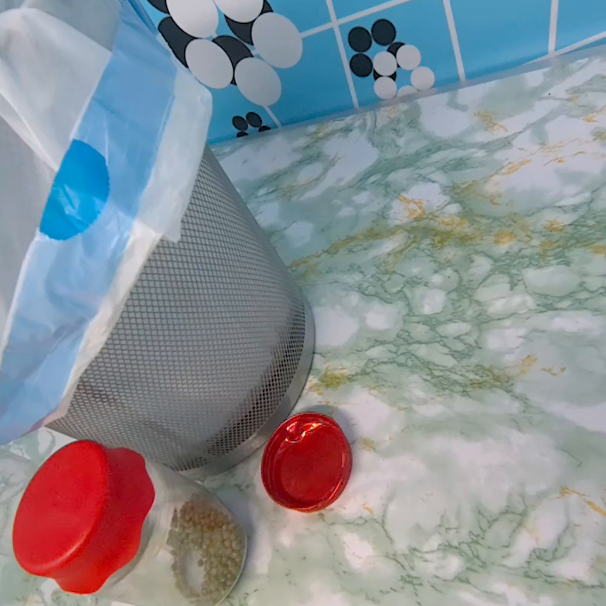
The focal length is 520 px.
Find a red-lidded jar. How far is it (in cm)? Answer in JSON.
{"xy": [126, 533], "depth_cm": 26.3}
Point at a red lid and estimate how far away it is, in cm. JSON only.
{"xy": [90, 495], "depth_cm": 26.0}
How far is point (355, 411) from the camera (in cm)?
37.0
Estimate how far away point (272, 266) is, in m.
0.368
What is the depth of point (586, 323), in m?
0.331
